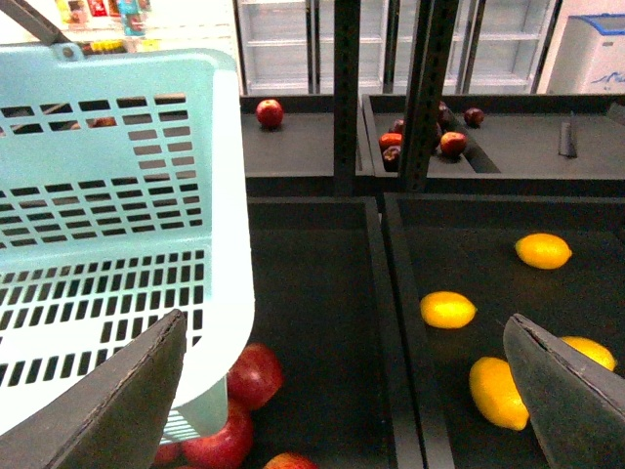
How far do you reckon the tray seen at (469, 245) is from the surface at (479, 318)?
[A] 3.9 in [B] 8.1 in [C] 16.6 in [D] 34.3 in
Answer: B
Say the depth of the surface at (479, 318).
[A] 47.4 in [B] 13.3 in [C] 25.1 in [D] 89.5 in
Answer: C
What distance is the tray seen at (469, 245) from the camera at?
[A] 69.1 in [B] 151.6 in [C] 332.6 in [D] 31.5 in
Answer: D
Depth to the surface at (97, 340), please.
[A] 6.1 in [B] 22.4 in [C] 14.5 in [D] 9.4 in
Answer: C
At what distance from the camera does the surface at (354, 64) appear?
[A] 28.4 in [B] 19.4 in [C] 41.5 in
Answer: A
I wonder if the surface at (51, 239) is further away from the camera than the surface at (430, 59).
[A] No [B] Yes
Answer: A
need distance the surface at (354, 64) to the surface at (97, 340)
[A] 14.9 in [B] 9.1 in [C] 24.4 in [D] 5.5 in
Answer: C
